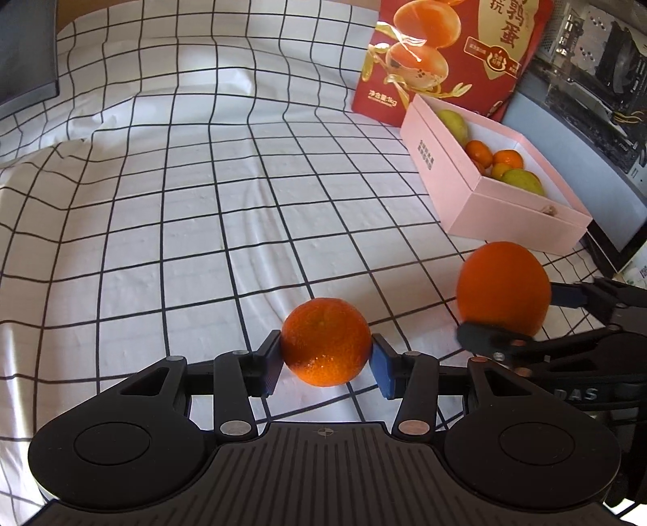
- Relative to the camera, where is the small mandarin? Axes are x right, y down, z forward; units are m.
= (0.001, 0.032, 0.128)
